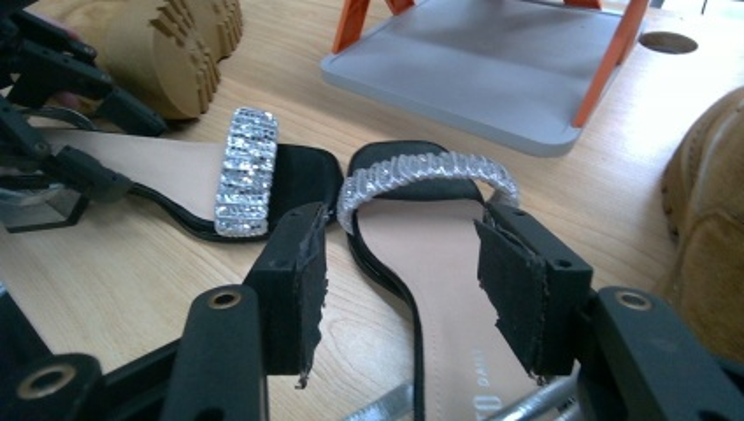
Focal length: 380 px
the looped silver ankle strap at column 241, row 206 est. width:
29 mm.
the looped silver ankle strap at column 241, row 206 to the sandal at column 414, row 242 straight line:
102 mm.
